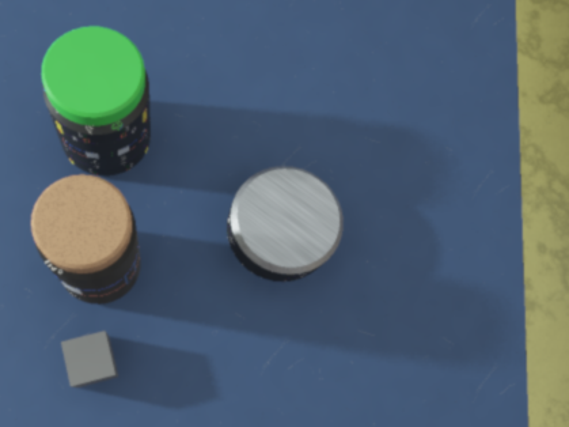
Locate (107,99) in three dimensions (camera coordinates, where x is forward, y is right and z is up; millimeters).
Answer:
(355, -114, 74)

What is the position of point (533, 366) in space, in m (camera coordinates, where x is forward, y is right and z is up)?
(1.422, 0.589, -0.371)

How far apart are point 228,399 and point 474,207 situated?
259mm

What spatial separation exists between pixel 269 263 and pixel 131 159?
134 millimetres

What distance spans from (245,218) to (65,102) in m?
0.149

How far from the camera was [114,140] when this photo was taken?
38.2cm

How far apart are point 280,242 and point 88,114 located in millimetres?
162

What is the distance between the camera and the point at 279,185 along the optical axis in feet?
1.401

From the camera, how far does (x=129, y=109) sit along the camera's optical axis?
36.5cm

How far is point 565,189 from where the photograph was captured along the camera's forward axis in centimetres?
160.7

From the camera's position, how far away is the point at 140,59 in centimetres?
37.0

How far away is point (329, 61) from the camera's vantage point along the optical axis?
0.515m

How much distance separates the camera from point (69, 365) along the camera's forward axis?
0.353 metres

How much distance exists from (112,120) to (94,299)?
126mm

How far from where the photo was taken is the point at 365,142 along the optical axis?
0.496 m

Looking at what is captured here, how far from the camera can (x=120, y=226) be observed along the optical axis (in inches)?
12.41

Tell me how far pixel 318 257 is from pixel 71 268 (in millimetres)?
184

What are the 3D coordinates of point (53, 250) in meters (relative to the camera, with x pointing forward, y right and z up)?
(0.302, -0.132, -0.020)
